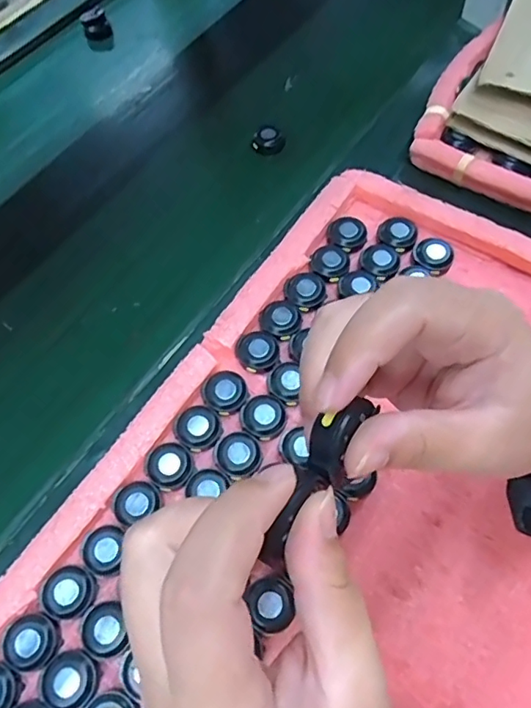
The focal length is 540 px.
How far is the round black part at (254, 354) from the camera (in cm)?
37.9
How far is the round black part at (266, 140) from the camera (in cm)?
51.0
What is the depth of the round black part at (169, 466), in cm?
34.5
